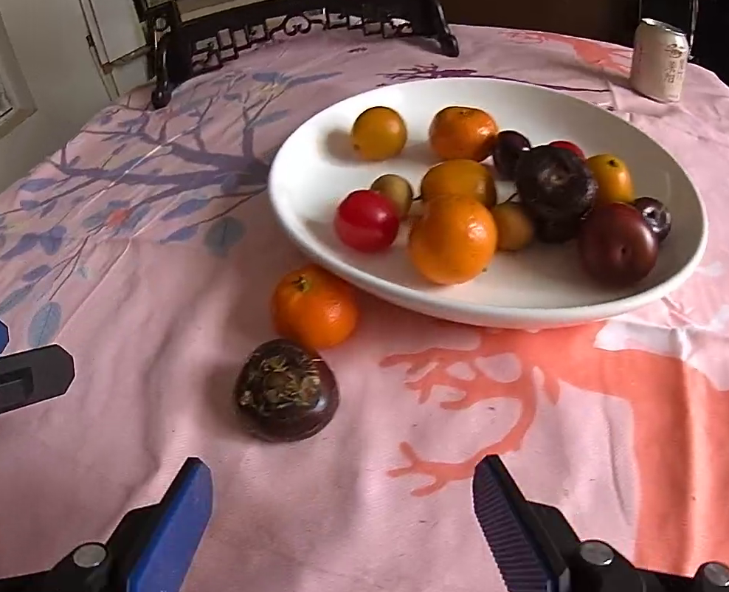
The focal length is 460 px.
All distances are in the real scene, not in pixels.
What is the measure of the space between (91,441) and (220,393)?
0.07m

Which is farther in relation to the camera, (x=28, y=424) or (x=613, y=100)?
(x=613, y=100)

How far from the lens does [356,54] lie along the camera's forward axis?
1.704 ft

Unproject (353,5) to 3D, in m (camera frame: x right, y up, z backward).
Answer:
(-0.010, 0.391, -0.518)

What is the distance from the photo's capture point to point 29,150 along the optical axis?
1030mm

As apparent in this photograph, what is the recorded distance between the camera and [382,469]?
0.16 metres

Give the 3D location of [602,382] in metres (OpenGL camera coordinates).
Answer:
(0.102, -0.034, -0.173)

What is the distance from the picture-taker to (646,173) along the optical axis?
249 millimetres

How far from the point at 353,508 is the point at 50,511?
13.5 centimetres

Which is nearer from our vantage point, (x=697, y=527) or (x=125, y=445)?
(x=697, y=527)

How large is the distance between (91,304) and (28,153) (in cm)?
121.9

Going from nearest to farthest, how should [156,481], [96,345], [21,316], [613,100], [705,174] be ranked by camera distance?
1. [156,481]
2. [96,345]
3. [21,316]
4. [705,174]
5. [613,100]

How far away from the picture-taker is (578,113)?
29.8cm

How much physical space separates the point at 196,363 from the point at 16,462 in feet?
0.37

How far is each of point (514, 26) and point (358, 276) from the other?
115.6cm

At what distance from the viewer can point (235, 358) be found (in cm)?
20.1

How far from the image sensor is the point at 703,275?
0.21m

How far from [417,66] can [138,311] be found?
1.307ft

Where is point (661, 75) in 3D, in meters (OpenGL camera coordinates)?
(0.325, 0.252, -0.378)

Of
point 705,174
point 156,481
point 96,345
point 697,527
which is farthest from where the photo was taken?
point 705,174

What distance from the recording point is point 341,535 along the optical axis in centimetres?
14.2

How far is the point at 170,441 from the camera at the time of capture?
0.564 ft

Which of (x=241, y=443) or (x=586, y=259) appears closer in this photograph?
(x=241, y=443)
